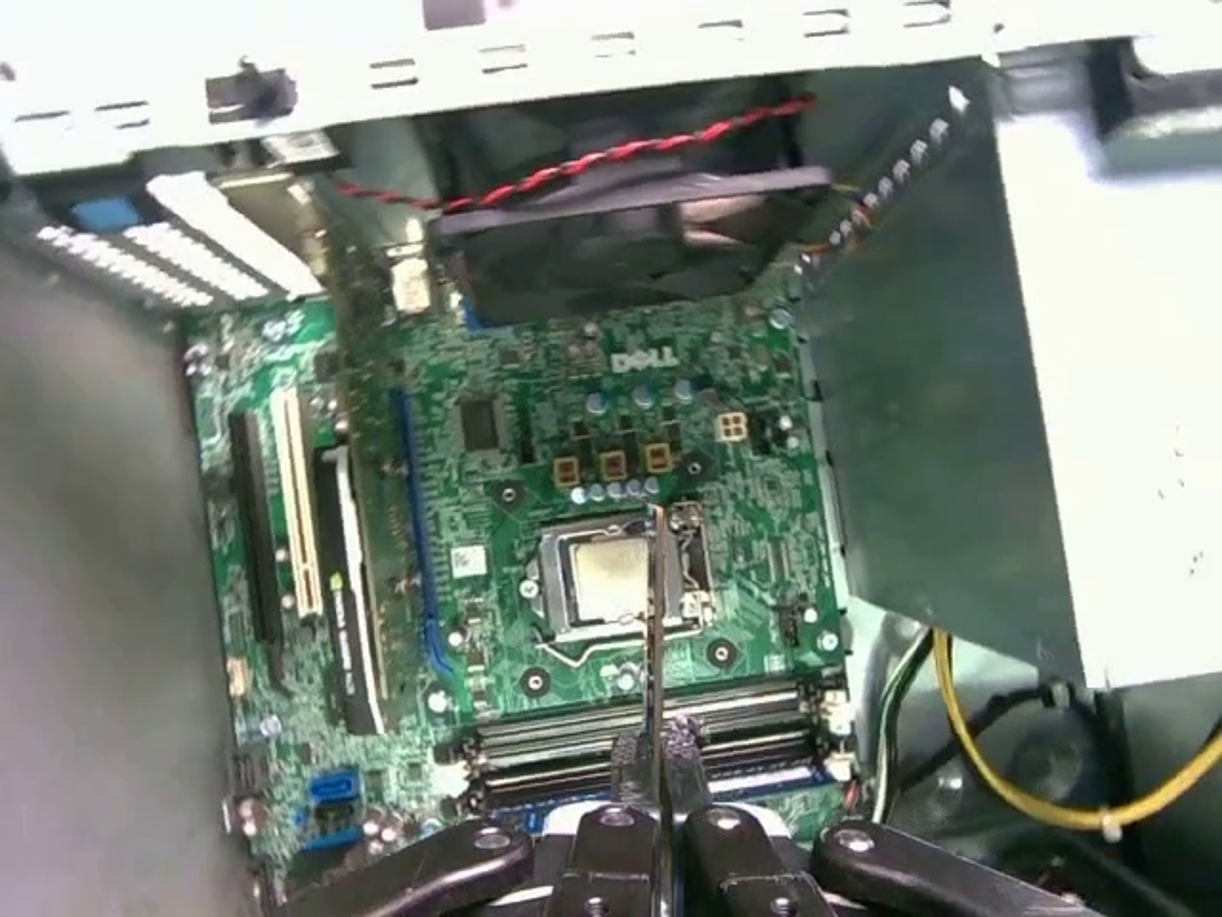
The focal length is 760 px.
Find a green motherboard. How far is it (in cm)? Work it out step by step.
Location: (430, 486)
Edges: (216, 582), (821, 525)
Size in the image = √((821 - 216)² + (582 - 525)²) = 608 px
Actual size ≈ 24.2 cm
Depth = focal length × actual size / size in the image = 760 × 24.2 / 608 = 30.2 cm
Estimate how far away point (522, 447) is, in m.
0.300
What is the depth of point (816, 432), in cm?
31.7
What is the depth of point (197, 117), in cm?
14.7
